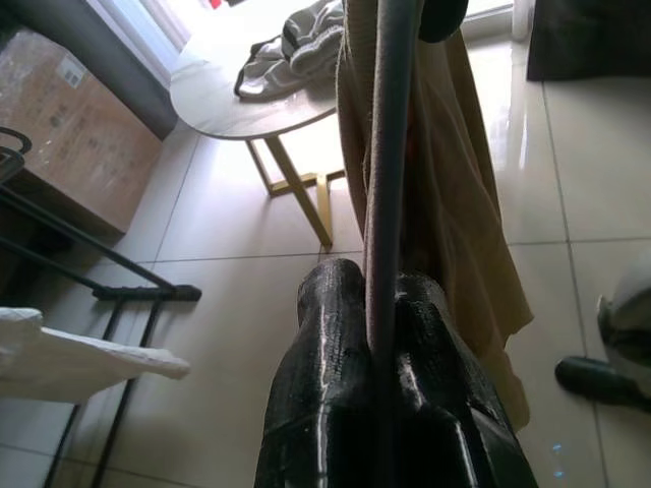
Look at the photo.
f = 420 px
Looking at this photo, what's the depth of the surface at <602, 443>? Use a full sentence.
The distance between the lens and the surface at <602, 443> is 68.0 cm.
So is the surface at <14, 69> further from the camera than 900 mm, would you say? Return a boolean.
True
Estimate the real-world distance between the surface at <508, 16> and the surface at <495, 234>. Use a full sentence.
A string stretched from the surface at <508, 16> to the surface at <495, 234> would measure 139.3 cm.
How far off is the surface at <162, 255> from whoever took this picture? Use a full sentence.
The z-distance from the camera to the surface at <162, 255> is 127.3 cm.
